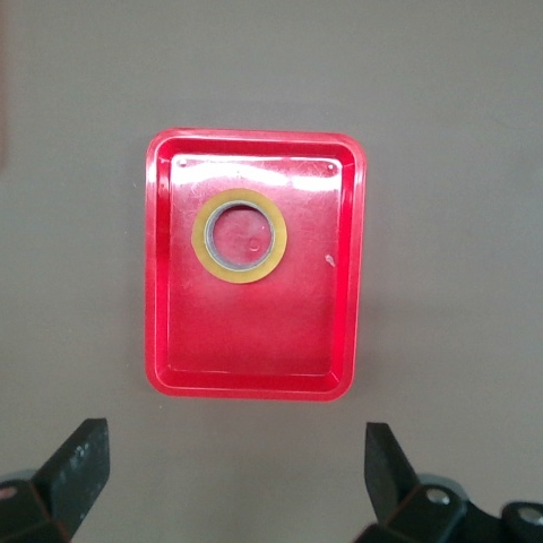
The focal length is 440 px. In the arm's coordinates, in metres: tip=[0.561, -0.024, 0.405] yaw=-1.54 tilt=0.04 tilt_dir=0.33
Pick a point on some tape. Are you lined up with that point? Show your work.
Tape: at (199, 236)
Spot straight below the gripper: (262, 293)
Error right in the picture ≈ -0.072 m
Error up in the picture ≈ 0.075 m
Picture right, in the arm's axes = (cos(yaw), sin(yaw)) = (cos(-1.54), sin(-1.54)) = (0.031, -1.000)
Picture up, in the arm's axes = (-sin(yaw), cos(yaw)) = (1.000, 0.031)
Move = error right × picture right + error up × picture up = -0.072 × (0.031, -1.000) + 0.075 × (1.000, 0.031) = (0.073, 0.074) m
New position = tip + move = (0.561, -0.024) + (0.073, 0.074) = (0.634, 0.050) m
Length of the move = √(0.073² + 0.074²) = 0.104 m
Lined up (within 0.02 m)? 0.104 ≥ 0.02, so no
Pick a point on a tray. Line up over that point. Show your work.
Tray: at (244, 339)
Spot straight below the gripper: (262, 293)
Error right in the picture ≈ -0.024 m
Error up in the picture ≈ -0.061 m
Picture right, in the arm's axes = (cos(yaw), sin(yaw)) = (cos(-1.54), sin(-1.54)) = (0.031, -1.000)
Picture up, in the arm's axes = (-sin(yaw), cos(yaw)) = (1.000, 0.031)
Move = error right × picture right + error up × picture up = -0.024 × (0.031, -1.000) + (-0.061) × (1.000, 0.031) = (-0.062, 0.022) m
New position = tip + move = (0.561, -0.024) + (-0.062, 0.022) = (0.499, -0.002) m
Length of the move = √((-0.062)² + 0.022²) = 0.066 m
Lined up before moving (within 0.02 m)? 0.066 ≥ 0.02, so no
